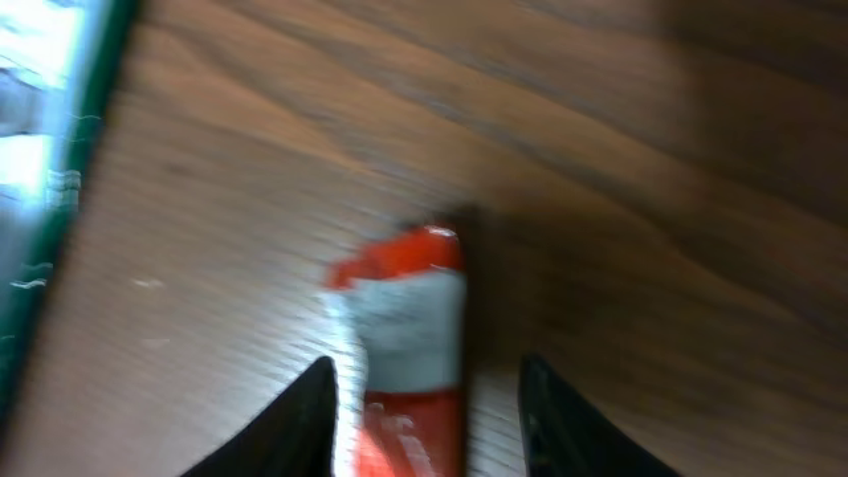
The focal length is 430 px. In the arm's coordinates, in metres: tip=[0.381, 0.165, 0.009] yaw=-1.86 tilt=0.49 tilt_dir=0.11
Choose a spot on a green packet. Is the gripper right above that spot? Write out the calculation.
Green packet: at (62, 35)
Going straight down, the gripper lands at: (419, 394)
Error right in the image ≈ -0.106 m
Error up in the image ≈ 0.093 m
Image right, in the arm's axes = (cos(yaw), sin(yaw)) = (cos(-1.86), sin(-1.86)) = (-0.285, -0.958)
Image up, in the arm's axes = (-sin(yaw), cos(yaw)) = (0.958, -0.285)
Move = error right × image right + error up × image up = -0.106 × (-0.285, -0.958) + 0.093 × (0.958, -0.285) = (0.119, 0.075) m
New position = tip + move = (0.381, 0.165) + (0.119, 0.075) = (0.500, 0.240) m
Length of the move = √(0.119² + 0.075²) = 0.141 m
Lined up (within 0.02 m)? 0.141 ≥ 0.02, so no
